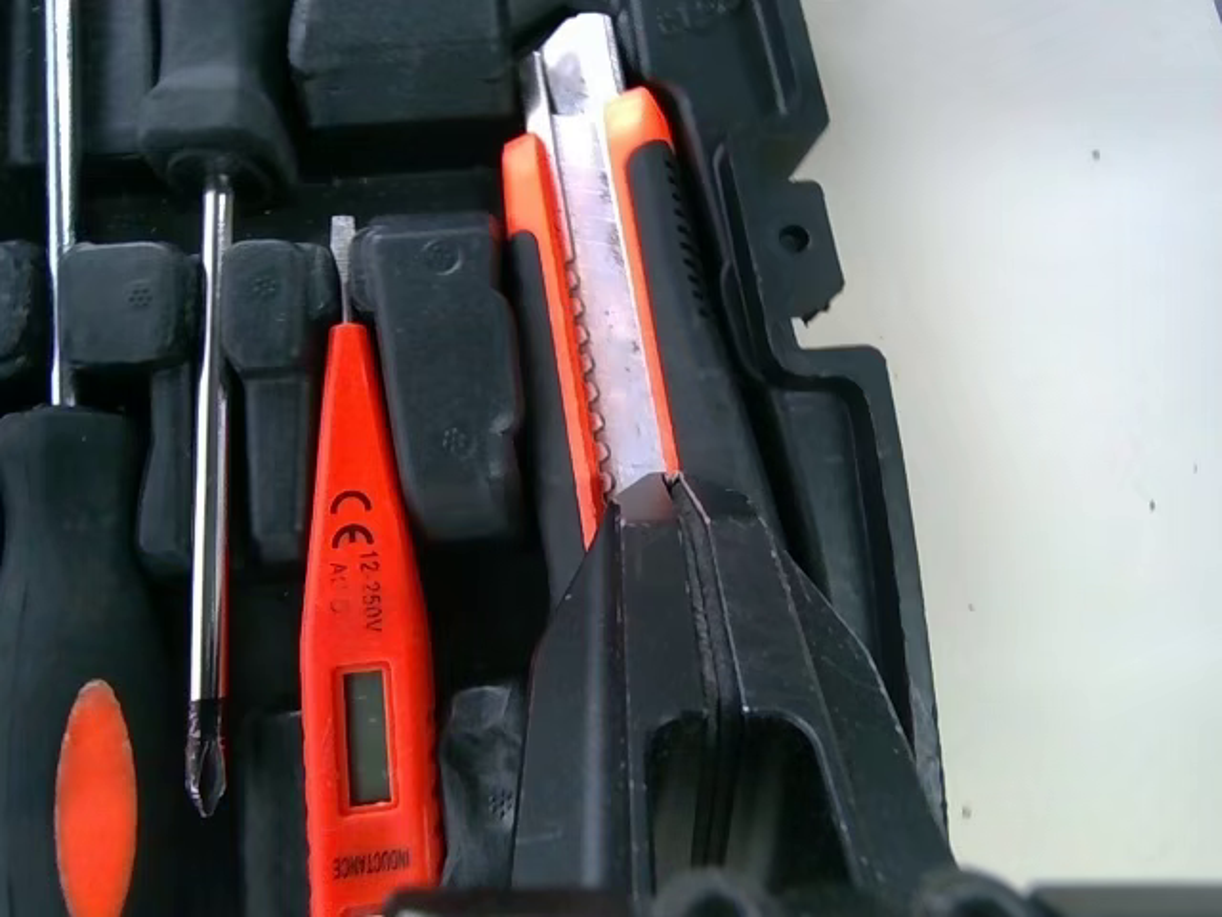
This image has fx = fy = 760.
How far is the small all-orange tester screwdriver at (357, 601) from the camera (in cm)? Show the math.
Real size ~ 1.6 cm
Opposite edges: (301, 604), (423, 598)
Apparent size = sqrt((423 - 301)**2 + (604 - 598)**2) = 122 px
Depth = focal length * real size / apparent size = 760 * 1.6 / 122 = 10.0 cm
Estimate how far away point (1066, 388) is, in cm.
14.1
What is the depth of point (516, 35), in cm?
13.1
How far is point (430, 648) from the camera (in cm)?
10.7
